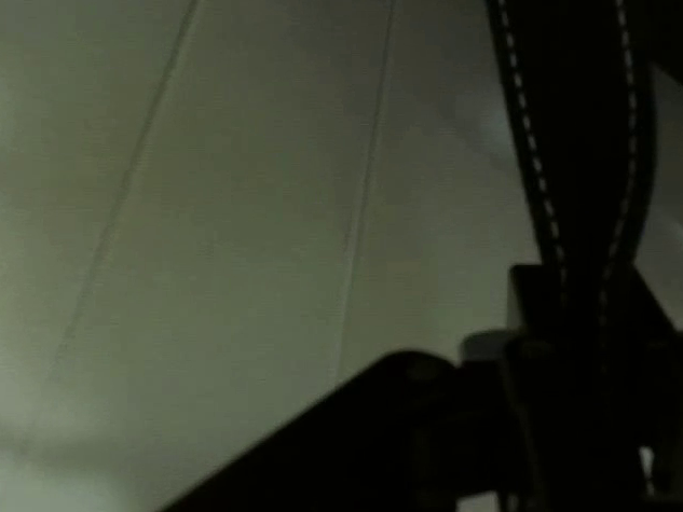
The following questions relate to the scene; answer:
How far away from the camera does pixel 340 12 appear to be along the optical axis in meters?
0.36

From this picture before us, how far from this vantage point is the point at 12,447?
23.8 cm

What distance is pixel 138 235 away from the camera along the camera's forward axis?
0.933 feet

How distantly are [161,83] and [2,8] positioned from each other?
70 mm

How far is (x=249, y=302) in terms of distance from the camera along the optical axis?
0.902ft

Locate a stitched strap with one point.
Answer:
[564, 59]

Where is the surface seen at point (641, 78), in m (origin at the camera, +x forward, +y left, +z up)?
(0.135, -0.053, 0.032)

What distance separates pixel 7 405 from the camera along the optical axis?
0.24m

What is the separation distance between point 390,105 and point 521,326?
0.698ft

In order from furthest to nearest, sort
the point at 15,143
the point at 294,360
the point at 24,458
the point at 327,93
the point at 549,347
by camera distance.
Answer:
1. the point at 327,93
2. the point at 15,143
3. the point at 294,360
4. the point at 24,458
5. the point at 549,347

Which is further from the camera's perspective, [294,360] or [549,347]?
[294,360]

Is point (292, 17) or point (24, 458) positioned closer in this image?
point (24, 458)

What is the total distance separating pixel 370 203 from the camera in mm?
307

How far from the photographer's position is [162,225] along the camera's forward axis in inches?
11.34

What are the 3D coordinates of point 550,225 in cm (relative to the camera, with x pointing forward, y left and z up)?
(14.3, -3.9, 0.6)

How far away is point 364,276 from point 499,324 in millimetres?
52

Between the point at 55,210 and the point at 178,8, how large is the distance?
0.374ft

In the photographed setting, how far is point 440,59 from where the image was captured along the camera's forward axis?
360mm
